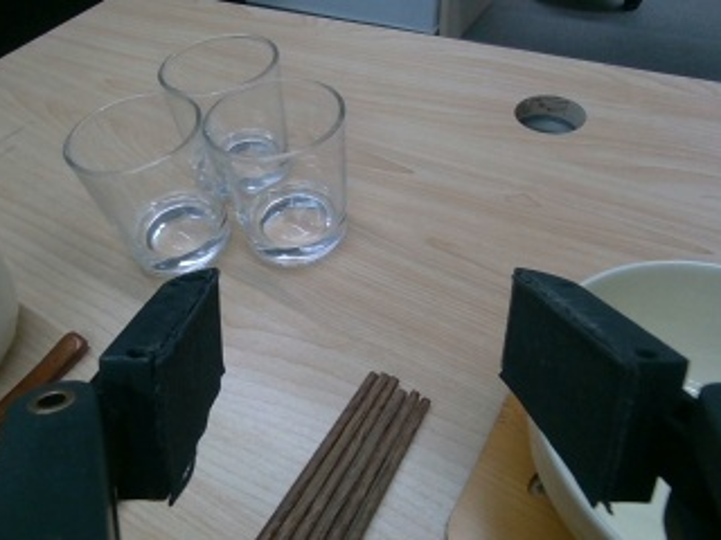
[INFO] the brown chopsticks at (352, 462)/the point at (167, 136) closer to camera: brown chopsticks at (352, 462)
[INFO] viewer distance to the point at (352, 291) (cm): 27.8
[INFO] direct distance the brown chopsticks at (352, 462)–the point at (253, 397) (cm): 5.9
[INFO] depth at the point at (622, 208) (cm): 30.9
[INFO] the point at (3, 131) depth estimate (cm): 40.8
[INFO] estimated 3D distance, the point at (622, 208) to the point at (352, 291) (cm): 17.3
